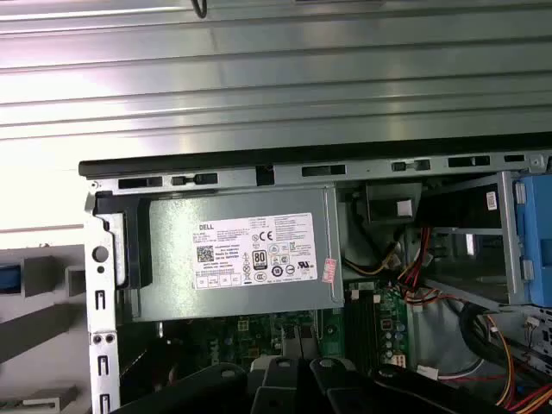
does the camera sit more than 40 cm from the surface at [269, 253]
Write 1 for yes and 0 for no.
0
whats closer to the camera the surface at [438, 286] or the surface at [225, 121]
surface at [438, 286]
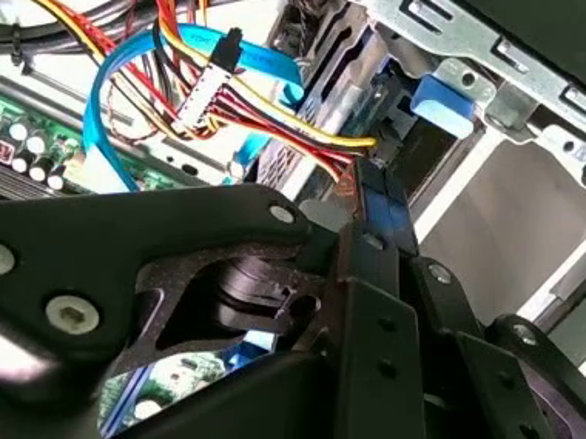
does the camera sit more than 14 cm from the surface at [141, 3]
Write 1 for yes and 0 for no.
1
whats closer to the camera the surface at [219, 279] or the surface at [435, 71]
surface at [219, 279]
